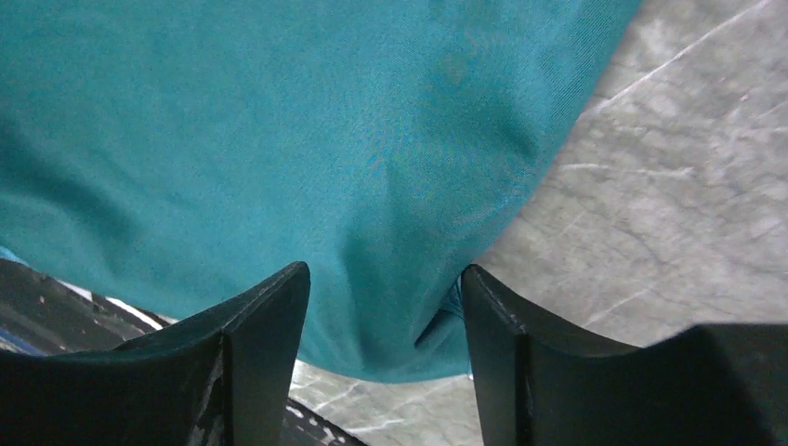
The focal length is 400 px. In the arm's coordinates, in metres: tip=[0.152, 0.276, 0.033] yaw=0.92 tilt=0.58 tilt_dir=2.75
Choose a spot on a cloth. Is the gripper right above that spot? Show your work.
Cloth: at (242, 137)
Where the gripper would land: (395, 252)
Offset right in the image ≈ -0.064 m
Offset up in the image ≈ 0.046 m
Image right, in the arm's axes = (cos(yaw), sin(yaw)) = (cos(0.92), sin(0.92)) = (0.606, 0.796)
Image up, in the arm's axes = (-sin(yaw), cos(yaw)) = (-0.796, 0.606)
Move = offset right · image right + offset up · image up = -0.064 · (0.606, 0.796) + 0.046 · (-0.796, 0.606) = (-0.075, -0.023) m
Target = tip + move = (0.152, 0.276) + (-0.075, -0.023) = (0.077, 0.253) m
Distance to move = √((-0.075)² + (-0.023)²) = 0.078 m
Lined up (within 0.02 m)? 0.078 ≥ 0.02, so no
